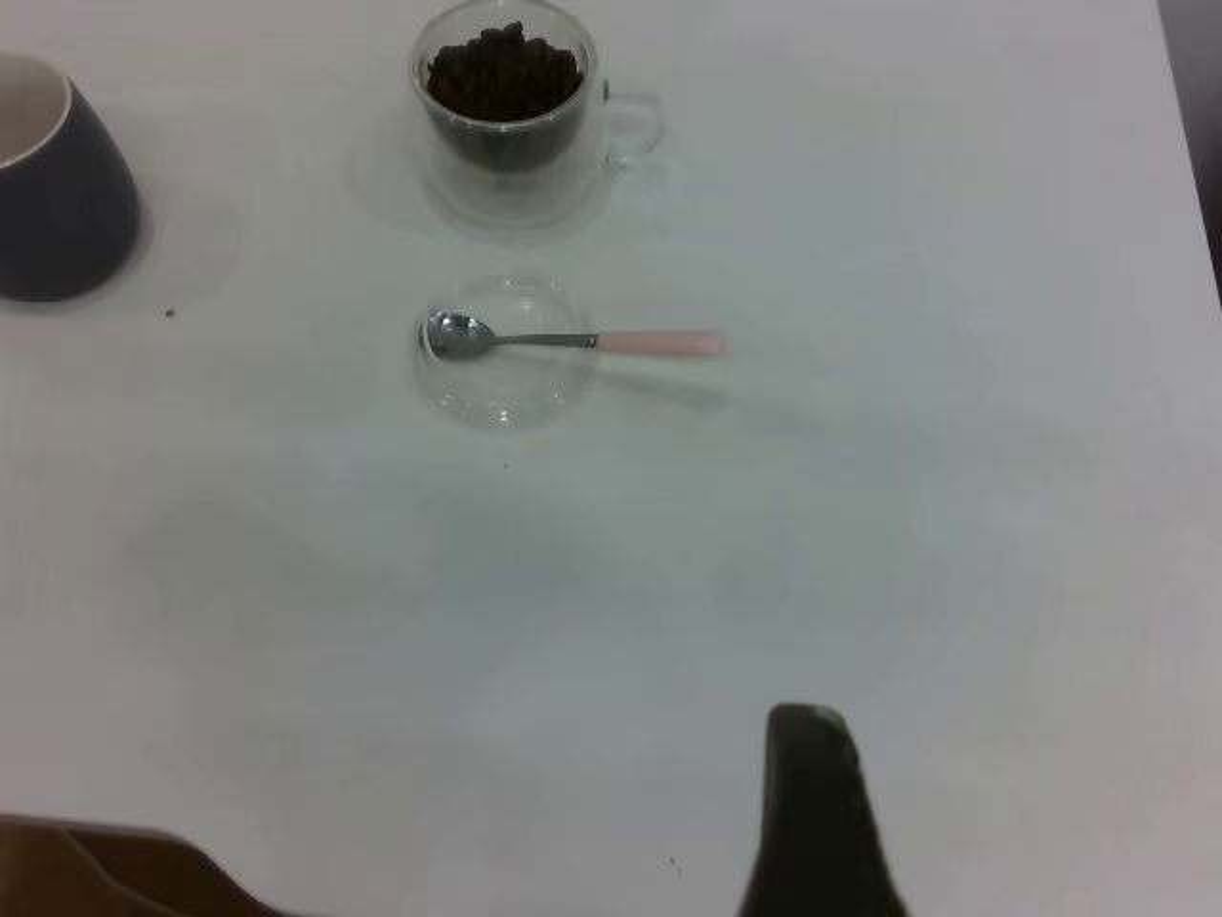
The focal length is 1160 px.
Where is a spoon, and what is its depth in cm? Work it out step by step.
Pixel: (455, 335)
Opposite edges: (429, 334), (719, 355)
Size in pixels = √((719 − 429)² + (355 − 334)²) = 291 px
Real size ≈ 13.9 cm
Distance = focal length × real size ÷ size in pixels = 1160 × 13.9 ÷ 291 = 55.4 cm
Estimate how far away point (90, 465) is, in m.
0.528
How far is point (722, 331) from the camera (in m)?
0.566
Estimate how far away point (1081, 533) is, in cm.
51.2
